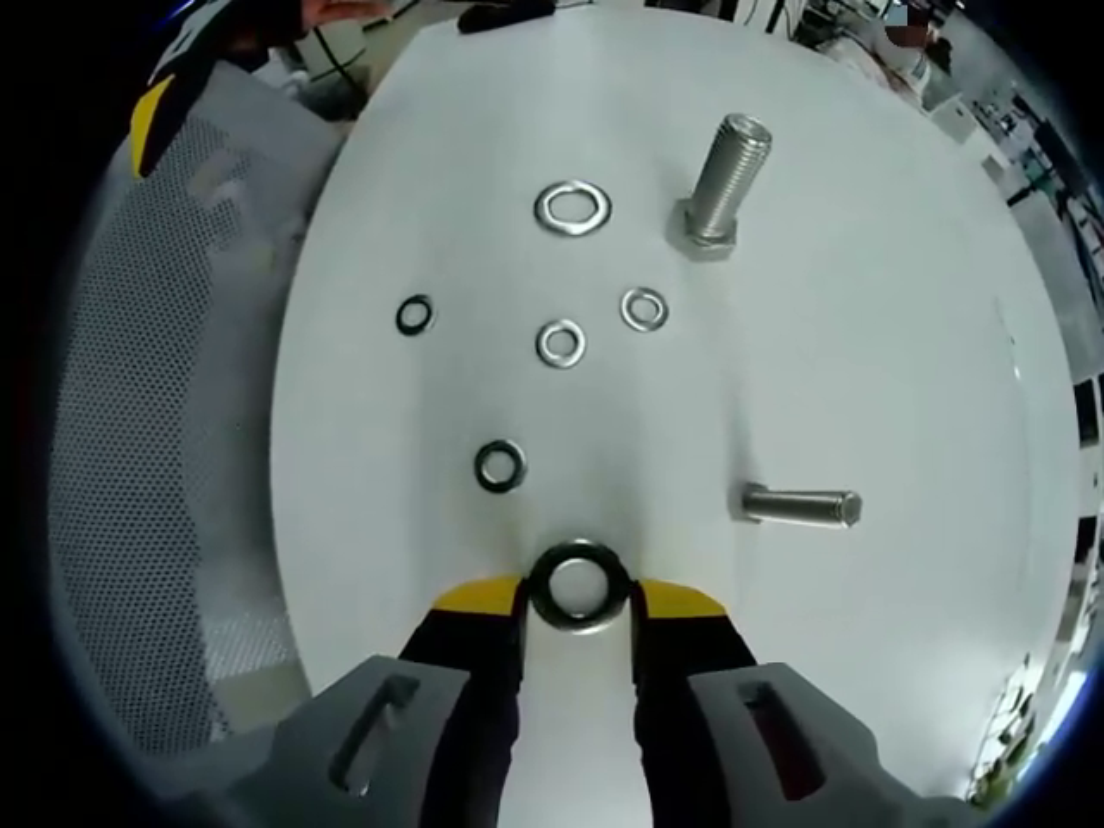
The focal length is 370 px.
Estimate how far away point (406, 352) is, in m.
0.14
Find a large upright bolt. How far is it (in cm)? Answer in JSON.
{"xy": [725, 173], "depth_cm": 10.4}
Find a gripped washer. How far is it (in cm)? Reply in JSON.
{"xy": [573, 556], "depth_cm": 12.4}
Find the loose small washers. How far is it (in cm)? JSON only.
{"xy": [561, 342], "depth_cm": 13.9}
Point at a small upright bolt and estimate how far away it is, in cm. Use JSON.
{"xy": [802, 504], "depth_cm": 8.6}
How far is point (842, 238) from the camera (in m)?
0.15
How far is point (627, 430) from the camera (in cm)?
13.2
